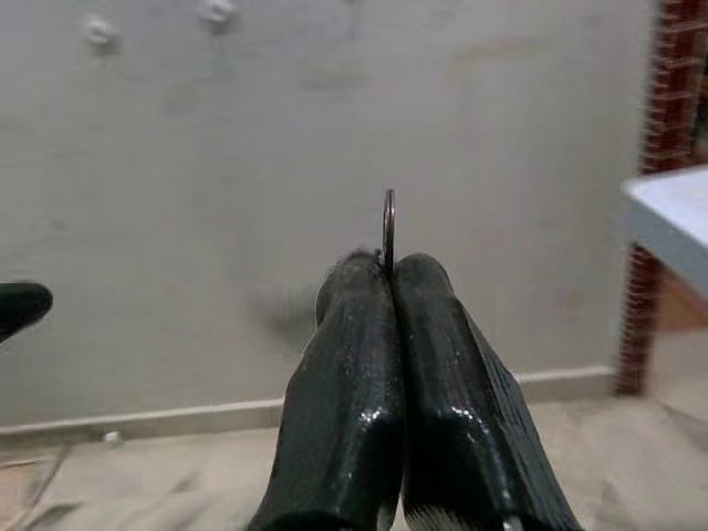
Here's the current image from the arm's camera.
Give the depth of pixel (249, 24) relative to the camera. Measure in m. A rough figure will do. 0.77 m
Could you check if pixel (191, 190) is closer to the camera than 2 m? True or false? true
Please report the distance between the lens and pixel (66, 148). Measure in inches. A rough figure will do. 35 in
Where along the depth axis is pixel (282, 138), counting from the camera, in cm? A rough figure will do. 83 cm
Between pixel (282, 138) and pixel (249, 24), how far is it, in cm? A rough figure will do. 20 cm
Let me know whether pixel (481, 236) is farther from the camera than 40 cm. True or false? true
